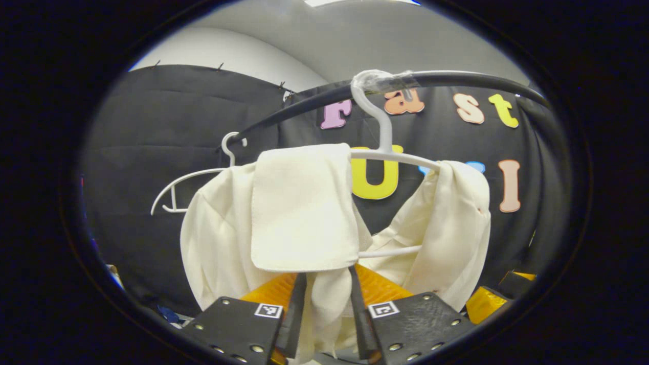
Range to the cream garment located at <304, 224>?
9 centimetres

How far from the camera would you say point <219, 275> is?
11 centimetres

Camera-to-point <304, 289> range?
9 centimetres

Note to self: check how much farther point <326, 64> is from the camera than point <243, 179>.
190 centimetres

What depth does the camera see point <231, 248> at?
11 centimetres

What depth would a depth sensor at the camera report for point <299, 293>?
8 centimetres

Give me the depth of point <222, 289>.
10 centimetres

